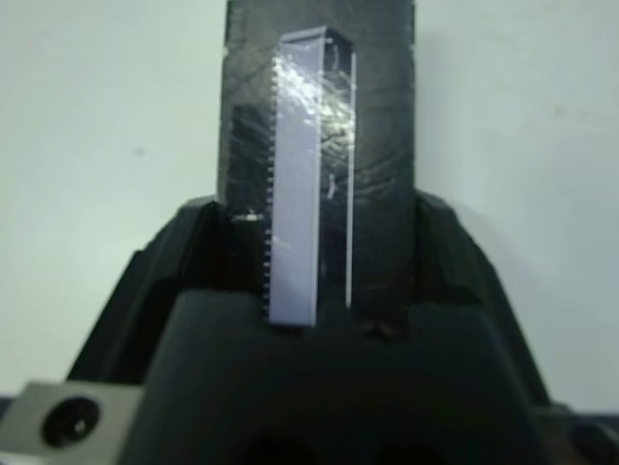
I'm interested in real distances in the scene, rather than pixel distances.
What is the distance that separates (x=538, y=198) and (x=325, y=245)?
86 millimetres

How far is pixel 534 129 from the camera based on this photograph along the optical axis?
12.8 centimetres

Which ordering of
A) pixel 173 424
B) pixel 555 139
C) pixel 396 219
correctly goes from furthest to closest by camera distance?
pixel 555 139 → pixel 396 219 → pixel 173 424

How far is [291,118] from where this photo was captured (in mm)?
98

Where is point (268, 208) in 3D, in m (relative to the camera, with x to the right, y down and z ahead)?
(-0.011, -0.007, 0.098)

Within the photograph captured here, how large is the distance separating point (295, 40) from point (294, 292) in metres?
0.071

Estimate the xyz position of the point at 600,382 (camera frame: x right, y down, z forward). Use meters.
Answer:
(0.102, 0.053, 0.119)

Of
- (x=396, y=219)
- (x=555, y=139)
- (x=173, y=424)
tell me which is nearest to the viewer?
(x=173, y=424)

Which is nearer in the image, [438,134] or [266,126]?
[266,126]

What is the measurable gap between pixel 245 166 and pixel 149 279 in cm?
4.2

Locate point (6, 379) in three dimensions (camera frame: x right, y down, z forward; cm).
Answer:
(-12.4, 6.0, 13.9)

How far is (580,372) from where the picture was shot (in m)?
0.120

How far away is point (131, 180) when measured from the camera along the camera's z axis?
142mm

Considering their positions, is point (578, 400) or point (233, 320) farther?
point (578, 400)

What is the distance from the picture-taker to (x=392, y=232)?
0.303 ft

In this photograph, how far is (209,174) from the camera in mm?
138

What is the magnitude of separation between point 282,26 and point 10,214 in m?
0.136

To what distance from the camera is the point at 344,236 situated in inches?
3.66

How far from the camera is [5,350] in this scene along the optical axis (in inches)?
5.53

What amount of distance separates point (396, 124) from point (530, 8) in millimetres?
91

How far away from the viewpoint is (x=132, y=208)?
0.462ft

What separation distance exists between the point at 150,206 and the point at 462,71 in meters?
0.132

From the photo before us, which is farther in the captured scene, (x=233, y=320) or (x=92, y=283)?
(x=92, y=283)
